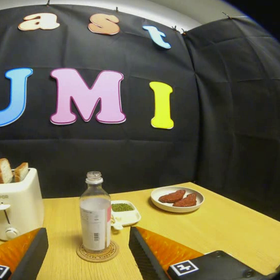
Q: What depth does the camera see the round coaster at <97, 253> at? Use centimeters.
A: 25.4 centimeters
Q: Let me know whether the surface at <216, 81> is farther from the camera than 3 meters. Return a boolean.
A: false
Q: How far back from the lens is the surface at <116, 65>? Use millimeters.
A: 785 millimeters
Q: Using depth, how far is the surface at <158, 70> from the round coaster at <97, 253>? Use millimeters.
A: 1049 millimeters
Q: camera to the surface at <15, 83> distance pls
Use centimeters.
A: 51.6 centimeters
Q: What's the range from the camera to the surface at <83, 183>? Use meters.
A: 0.676 meters
